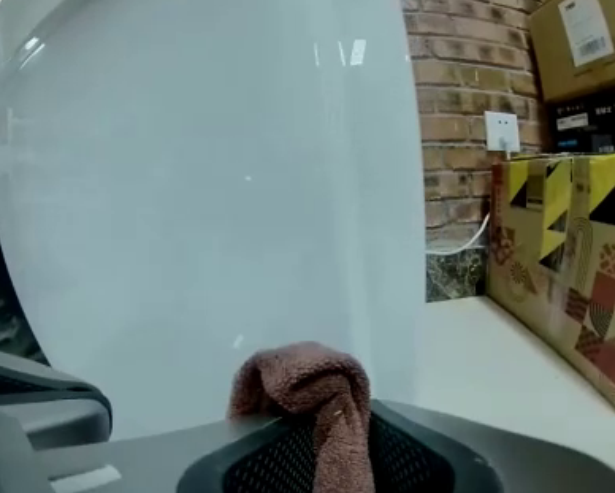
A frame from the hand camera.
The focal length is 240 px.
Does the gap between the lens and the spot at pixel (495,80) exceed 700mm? Nope
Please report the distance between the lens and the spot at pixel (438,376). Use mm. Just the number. 289
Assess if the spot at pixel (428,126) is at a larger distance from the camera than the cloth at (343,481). Yep
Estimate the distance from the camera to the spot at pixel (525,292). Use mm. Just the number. 327
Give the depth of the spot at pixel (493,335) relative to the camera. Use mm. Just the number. 335
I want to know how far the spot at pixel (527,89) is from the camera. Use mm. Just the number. 374
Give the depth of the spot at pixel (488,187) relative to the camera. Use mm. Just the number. 441
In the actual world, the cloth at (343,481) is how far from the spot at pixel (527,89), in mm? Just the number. 738
